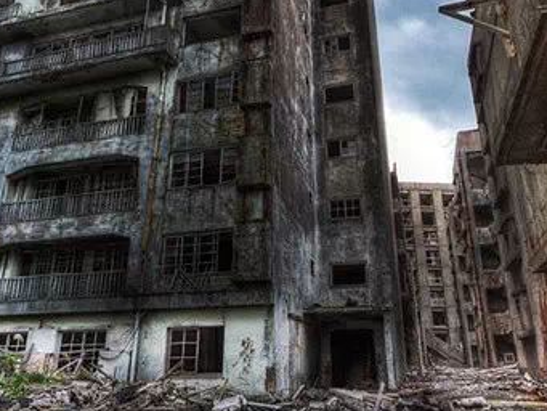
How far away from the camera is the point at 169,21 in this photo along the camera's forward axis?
20119 mm

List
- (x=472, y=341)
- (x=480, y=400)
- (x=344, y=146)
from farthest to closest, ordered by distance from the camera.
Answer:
(x=472, y=341) > (x=344, y=146) > (x=480, y=400)

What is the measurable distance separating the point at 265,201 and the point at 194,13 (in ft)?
31.6

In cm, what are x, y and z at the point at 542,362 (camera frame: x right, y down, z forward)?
(1014, 585, 1766)

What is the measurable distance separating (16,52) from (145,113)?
8.42m

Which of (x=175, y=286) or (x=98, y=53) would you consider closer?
(x=175, y=286)

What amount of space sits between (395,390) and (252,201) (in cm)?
869

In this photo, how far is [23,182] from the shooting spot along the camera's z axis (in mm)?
20864

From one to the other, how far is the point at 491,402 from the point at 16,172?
64.8ft

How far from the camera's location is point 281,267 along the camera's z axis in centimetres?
1638

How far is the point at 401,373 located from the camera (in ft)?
67.9

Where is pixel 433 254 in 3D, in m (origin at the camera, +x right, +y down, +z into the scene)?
(17.58, 5.28, 51.22)

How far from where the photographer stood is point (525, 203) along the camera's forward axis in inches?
548

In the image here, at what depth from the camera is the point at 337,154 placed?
2337cm

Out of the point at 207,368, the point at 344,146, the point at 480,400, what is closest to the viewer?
the point at 480,400

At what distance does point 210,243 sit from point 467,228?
25.8 meters

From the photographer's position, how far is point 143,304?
16.3m

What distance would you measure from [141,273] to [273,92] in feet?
26.8

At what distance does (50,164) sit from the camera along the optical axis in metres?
19.8

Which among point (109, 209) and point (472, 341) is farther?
point (472, 341)

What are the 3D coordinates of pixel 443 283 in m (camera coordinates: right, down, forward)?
(17.83, 8.07, 49.12)

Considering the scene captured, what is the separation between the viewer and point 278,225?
54.2ft

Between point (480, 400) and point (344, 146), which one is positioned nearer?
point (480, 400)
